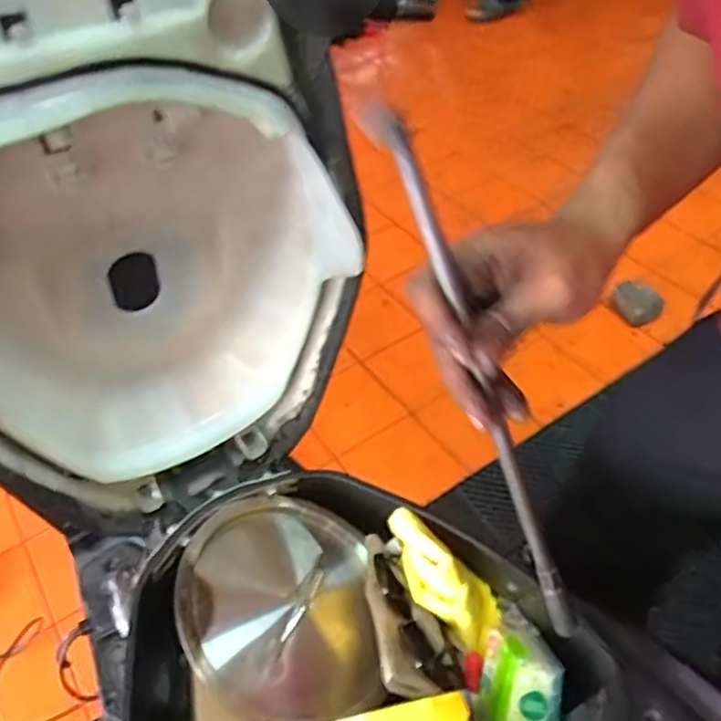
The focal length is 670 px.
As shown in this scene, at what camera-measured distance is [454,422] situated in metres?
1.483

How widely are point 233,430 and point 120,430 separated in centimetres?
10.2

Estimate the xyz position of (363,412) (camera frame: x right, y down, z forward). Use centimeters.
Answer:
(0.7, 11.2, 142.4)

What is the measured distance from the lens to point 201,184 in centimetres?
49.0

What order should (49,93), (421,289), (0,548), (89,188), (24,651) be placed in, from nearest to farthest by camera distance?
1. (421,289)
2. (49,93)
3. (89,188)
4. (24,651)
5. (0,548)

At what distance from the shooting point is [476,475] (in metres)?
1.368

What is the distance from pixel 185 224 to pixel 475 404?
0.297 m

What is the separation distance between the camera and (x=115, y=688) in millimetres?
825

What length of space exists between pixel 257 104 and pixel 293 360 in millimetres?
241

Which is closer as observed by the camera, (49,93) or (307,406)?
(49,93)

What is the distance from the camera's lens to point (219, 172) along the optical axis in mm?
488

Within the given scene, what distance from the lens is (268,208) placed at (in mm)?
545

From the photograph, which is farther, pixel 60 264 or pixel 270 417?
pixel 270 417

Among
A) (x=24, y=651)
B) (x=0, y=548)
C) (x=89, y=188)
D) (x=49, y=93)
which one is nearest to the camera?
(x=49, y=93)

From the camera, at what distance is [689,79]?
401mm

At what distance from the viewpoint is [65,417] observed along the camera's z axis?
574 millimetres

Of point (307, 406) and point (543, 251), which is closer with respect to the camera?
point (543, 251)

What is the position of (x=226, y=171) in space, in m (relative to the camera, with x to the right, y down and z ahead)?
(-0.098, -0.139, 0.490)

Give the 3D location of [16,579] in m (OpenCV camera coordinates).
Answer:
(-0.649, 0.414, 1.265)

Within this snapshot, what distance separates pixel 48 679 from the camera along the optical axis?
1.119 m

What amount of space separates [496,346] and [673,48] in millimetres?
255

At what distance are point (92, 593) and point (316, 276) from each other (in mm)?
649

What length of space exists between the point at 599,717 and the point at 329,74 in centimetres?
45.5
